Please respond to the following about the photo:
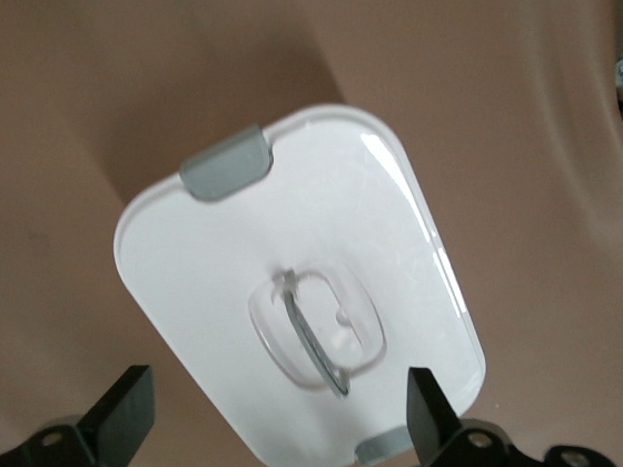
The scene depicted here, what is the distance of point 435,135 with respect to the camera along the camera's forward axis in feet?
1.533

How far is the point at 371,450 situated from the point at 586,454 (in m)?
0.359

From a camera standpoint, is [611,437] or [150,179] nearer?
[150,179]

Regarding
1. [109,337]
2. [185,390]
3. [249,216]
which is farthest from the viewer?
[185,390]

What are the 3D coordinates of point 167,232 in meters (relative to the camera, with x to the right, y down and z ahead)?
(-0.107, -0.001, 0.318)

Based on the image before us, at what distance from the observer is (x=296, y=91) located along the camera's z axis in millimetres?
436

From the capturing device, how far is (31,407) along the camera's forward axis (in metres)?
0.548

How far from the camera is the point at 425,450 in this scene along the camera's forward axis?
0.418 ft

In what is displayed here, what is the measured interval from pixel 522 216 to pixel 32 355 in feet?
2.019

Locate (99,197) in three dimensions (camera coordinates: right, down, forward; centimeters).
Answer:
(-22.7, -3.9, 45.6)

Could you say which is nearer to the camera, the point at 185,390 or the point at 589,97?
the point at 589,97

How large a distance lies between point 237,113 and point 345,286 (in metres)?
0.213

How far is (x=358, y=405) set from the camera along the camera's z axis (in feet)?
1.312

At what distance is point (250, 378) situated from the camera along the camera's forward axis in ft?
1.237

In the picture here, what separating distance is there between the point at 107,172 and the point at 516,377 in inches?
23.41

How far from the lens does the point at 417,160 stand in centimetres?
47.6

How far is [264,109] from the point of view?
0.440m
